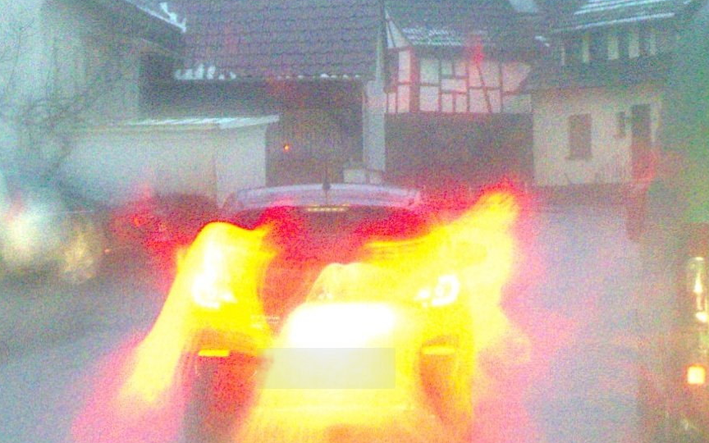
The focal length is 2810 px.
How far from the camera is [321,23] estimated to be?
5971cm

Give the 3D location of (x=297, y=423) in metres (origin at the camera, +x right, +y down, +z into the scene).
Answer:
(-0.29, 1.04, 14.62)

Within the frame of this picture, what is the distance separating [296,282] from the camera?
48.4 feet

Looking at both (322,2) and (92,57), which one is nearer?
(92,57)

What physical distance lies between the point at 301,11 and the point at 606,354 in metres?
47.7

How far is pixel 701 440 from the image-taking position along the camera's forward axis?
42.5 feet

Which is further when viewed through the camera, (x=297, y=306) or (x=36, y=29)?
(x=36, y=29)

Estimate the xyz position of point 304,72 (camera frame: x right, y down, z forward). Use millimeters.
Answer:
(-1054, -3109, 58967)

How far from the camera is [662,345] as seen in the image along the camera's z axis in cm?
1287

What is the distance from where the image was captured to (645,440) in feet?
42.3

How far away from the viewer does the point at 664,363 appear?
509 inches

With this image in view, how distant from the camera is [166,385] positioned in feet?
48.0

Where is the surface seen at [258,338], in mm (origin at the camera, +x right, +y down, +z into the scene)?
(-506, 610, 14754)

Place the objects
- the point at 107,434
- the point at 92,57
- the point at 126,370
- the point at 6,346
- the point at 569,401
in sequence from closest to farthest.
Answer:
the point at 569,401, the point at 126,370, the point at 107,434, the point at 6,346, the point at 92,57

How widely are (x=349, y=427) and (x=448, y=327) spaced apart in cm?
73

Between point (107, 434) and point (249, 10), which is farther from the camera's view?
point (249, 10)

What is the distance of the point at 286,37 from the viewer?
5966cm

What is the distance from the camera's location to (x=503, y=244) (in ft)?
48.3

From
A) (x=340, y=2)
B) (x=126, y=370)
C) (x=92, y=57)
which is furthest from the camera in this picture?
(x=340, y=2)

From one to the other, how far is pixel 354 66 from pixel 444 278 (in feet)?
145

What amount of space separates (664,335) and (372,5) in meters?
47.7

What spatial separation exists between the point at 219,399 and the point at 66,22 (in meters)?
32.7

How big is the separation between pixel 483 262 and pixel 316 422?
121 cm
